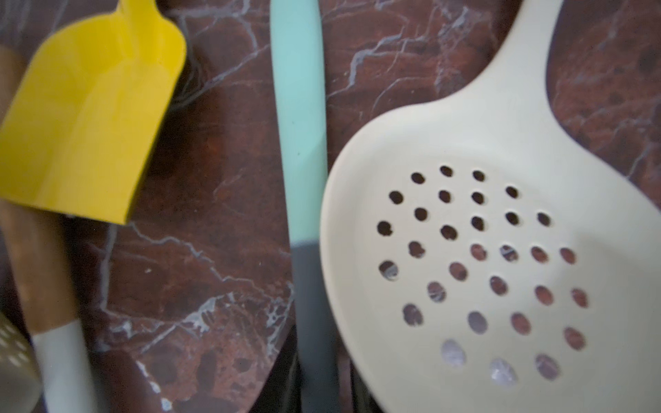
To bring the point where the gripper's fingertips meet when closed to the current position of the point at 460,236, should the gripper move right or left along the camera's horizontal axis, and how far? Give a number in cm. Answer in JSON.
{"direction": "right", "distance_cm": 4.3}

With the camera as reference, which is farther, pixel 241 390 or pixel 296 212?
pixel 241 390

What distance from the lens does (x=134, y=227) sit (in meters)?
0.114

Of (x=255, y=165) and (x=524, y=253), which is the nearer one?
(x=524, y=253)

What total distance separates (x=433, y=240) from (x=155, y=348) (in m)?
0.138

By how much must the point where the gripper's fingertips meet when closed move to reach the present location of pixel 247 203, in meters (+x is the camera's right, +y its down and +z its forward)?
(-0.038, -0.051, 0.012)

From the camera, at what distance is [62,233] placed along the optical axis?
0.369 feet

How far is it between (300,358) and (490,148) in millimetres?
97

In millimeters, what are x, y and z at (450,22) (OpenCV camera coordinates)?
(50, -71, 96)

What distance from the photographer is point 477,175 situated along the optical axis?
3.47 inches

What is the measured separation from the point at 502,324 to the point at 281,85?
0.100 meters

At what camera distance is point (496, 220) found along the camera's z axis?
80 millimetres

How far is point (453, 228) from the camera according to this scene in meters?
0.078

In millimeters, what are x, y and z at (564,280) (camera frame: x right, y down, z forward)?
(72, 22, 71)

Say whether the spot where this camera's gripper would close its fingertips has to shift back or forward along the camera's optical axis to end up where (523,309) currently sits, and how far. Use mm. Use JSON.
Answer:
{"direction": "back", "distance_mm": 28}

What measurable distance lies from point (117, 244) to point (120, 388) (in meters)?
0.069

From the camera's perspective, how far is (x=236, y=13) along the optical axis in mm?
106

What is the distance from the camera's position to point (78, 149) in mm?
98

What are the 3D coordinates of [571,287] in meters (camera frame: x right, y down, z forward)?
(0.073, 0.023, 0.070)

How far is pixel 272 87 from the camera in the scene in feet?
0.343

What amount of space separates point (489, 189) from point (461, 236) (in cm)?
2.3

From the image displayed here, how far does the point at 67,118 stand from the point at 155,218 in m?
0.053

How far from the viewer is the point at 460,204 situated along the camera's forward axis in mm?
82

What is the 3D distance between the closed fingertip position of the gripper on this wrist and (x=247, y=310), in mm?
41
